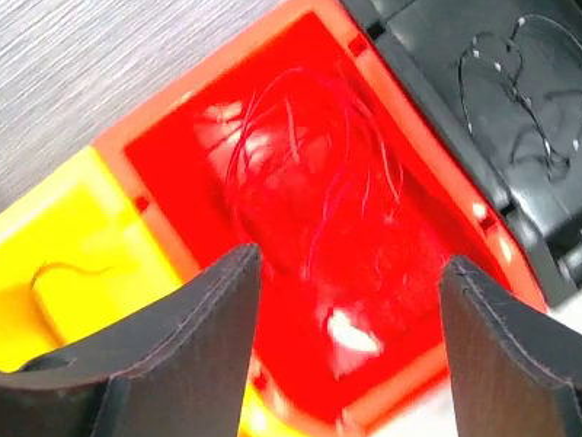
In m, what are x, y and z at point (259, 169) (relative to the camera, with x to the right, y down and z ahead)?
(-0.016, -0.026, 0.305)

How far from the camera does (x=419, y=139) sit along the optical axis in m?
0.222

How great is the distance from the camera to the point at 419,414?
0.297 metres

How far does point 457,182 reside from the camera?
219 mm

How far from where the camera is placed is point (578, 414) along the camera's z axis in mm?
57

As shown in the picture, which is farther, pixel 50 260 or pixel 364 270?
pixel 50 260

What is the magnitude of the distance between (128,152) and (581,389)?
0.220 metres

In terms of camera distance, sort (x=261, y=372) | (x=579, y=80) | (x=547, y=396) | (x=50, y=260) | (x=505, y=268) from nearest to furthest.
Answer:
(x=547, y=396) → (x=505, y=268) → (x=261, y=372) → (x=579, y=80) → (x=50, y=260)

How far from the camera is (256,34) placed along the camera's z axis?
0.239 metres

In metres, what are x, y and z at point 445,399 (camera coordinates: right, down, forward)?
(0.081, 0.095, 0.295)

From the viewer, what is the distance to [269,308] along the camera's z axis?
298mm

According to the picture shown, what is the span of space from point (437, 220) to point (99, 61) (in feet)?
0.695

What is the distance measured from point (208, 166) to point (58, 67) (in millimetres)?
126

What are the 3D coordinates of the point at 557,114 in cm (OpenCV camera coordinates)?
(14.0, -5.4, 28.2)

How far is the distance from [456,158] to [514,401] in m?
0.152

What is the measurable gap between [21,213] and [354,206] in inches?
6.10

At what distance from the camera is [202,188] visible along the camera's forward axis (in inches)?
11.25

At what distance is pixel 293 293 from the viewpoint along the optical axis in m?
0.305

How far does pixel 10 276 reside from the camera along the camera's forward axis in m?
0.304

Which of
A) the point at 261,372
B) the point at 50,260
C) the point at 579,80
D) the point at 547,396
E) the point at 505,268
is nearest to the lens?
the point at 547,396

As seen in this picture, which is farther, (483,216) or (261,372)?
(261,372)

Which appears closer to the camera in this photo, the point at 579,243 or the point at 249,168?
the point at 579,243

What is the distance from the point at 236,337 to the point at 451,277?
0.168 ft
